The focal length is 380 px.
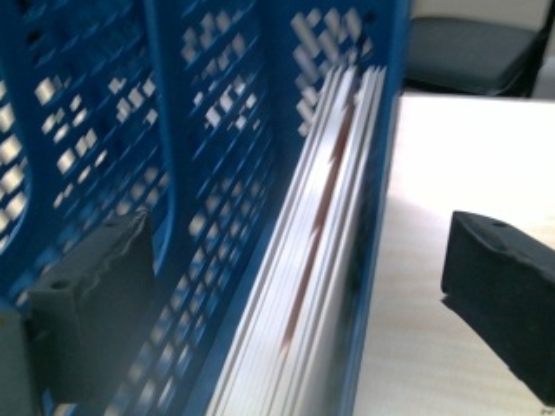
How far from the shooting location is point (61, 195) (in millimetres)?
209

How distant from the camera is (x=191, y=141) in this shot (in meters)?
0.174

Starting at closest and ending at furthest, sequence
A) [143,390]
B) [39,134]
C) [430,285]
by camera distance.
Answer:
[143,390], [39,134], [430,285]

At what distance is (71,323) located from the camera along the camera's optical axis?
64 millimetres

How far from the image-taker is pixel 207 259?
20.6 centimetres

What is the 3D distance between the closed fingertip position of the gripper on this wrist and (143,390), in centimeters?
11.2

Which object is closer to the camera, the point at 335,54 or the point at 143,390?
the point at 143,390

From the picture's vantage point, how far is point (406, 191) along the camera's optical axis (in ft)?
1.029

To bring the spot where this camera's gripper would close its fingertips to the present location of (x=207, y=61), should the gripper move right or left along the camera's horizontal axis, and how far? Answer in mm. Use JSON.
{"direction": "left", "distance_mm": 38}

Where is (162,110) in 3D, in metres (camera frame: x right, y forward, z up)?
(-0.047, 0.152, 0.040)

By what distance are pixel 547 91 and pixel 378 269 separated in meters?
1.312

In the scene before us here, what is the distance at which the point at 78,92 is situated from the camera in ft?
0.684

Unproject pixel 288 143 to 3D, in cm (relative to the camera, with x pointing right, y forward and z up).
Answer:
(0.8, 29.2, 5.0)

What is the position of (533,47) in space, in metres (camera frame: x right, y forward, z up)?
(0.576, 0.863, 0.362)

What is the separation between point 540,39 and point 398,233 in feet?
2.691

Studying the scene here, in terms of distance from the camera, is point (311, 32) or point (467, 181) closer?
point (311, 32)

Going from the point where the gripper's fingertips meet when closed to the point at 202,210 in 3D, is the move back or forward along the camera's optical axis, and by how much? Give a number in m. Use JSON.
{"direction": "forward", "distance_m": 0.079}

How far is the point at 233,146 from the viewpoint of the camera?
0.217 m

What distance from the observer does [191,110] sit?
16.9cm

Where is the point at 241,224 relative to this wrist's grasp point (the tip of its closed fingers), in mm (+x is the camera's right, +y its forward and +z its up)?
(-28, 133, -4)

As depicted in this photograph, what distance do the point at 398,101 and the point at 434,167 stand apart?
22.4cm

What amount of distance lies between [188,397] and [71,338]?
16.1 centimetres

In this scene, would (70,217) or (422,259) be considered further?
(422,259)

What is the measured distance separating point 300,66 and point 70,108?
14.4 centimetres

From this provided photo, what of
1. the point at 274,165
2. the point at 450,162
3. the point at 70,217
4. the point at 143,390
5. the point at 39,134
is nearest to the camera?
the point at 143,390

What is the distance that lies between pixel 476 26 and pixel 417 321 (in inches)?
41.46

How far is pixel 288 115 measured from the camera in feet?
0.906
